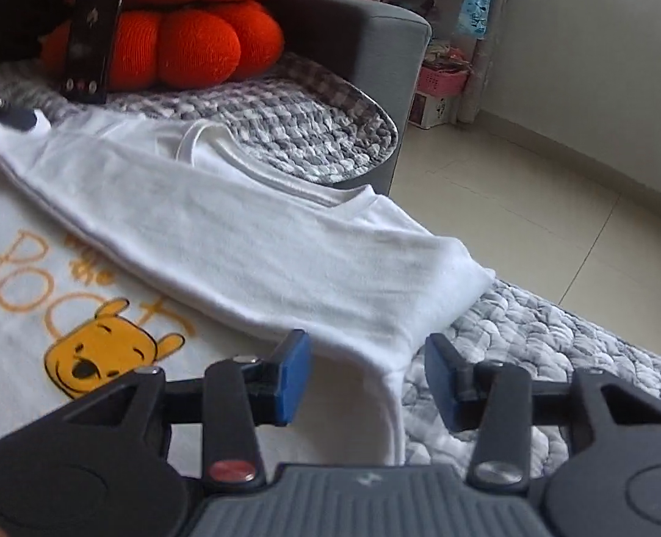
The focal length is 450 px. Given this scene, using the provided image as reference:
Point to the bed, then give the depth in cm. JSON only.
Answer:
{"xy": [576, 340], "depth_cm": 24.1}

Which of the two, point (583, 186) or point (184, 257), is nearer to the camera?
point (184, 257)

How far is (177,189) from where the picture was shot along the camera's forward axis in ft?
0.86

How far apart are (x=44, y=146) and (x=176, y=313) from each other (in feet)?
0.64

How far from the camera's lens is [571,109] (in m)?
1.70

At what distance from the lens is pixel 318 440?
15.8 cm

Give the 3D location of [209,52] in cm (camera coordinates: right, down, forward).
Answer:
(-15.3, -26.1, 50.0)

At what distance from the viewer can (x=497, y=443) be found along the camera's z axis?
2.52 inches

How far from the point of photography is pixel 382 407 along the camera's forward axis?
0.15 m

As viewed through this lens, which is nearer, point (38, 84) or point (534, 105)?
point (38, 84)

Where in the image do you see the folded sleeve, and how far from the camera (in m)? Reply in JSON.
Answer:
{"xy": [301, 266], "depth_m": 0.222}

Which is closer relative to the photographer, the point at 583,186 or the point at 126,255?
the point at 126,255

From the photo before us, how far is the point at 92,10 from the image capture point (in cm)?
42.5

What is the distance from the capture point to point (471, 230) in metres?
1.20

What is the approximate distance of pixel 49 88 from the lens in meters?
0.47

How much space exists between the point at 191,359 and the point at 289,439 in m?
0.06

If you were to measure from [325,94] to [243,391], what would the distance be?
61.1 centimetres

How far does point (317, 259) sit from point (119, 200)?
128mm

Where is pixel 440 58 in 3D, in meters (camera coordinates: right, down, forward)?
(0.459, -0.889, 1.738)
